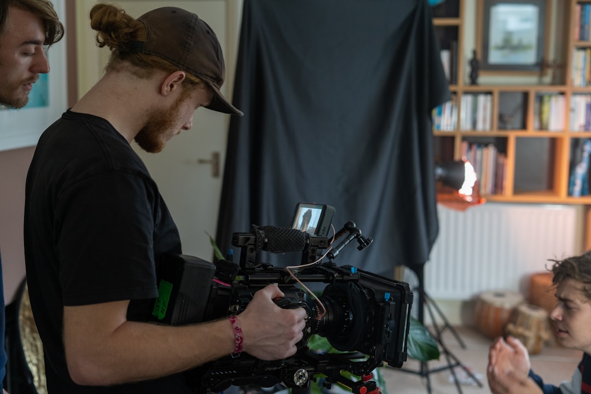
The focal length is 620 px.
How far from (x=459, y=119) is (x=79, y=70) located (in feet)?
7.31

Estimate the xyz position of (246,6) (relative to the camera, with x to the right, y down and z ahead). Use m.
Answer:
(-0.19, -0.72, 2.34)

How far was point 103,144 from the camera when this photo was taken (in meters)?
0.87

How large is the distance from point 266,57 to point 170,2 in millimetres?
1145

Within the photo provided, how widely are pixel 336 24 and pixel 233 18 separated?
3.04ft

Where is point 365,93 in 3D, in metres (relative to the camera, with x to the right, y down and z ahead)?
(0.28, -0.41, 2.46)

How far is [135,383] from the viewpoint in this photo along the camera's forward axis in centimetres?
99

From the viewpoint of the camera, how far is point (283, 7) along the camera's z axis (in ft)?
7.80

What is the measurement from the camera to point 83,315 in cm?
83

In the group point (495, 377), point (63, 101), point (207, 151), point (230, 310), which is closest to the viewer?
point (230, 310)

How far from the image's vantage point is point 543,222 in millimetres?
3879

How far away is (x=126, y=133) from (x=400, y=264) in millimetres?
1798

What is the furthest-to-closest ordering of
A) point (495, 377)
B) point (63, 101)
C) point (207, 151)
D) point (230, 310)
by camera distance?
point (207, 151)
point (63, 101)
point (495, 377)
point (230, 310)

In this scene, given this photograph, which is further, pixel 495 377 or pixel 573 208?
pixel 573 208

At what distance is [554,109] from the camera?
379cm

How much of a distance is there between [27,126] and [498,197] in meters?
2.80

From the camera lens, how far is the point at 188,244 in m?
3.39

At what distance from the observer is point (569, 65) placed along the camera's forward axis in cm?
370

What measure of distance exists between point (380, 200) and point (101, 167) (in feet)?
5.89

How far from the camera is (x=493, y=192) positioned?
3.89 metres

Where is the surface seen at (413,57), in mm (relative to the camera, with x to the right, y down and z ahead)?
(473, -558, 2473)

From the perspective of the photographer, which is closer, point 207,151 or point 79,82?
point 79,82

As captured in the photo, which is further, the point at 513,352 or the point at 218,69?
the point at 513,352
